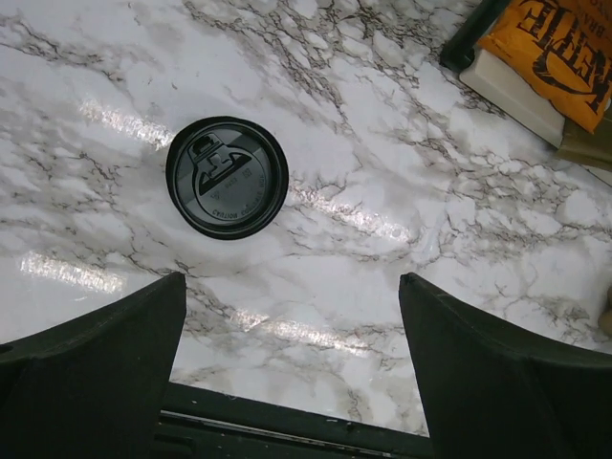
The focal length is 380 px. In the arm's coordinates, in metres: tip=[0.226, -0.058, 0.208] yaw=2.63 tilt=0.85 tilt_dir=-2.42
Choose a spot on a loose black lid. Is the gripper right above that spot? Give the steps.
Loose black lid: pixel (226, 176)
Spot straight below the gripper: (228, 241)
Error right in the picture ~ -0.001 m
Error up in the picture ~ 0.052 m
Picture right, in the arm's axes = (cos(yaw), sin(yaw)) = (cos(2.63), sin(2.63)) = (-0.872, 0.490)
Picture up, in the arm's axes = (-sin(yaw), cos(yaw)) = (-0.490, -0.872)
Move = error right * picture right + error up * picture up = -0.001 * (-0.872, 0.490) + 0.052 * (-0.490, -0.872) = (-0.025, -0.046) m
Target = tip + move = (0.226, -0.058) + (-0.025, -0.046) = (0.201, -0.104) m
Distance to move = sqrt((-0.025)**2 + (-0.046)**2) = 0.052 m
Lined up (within 0.02 m)? 0.052 >= 0.02, so no
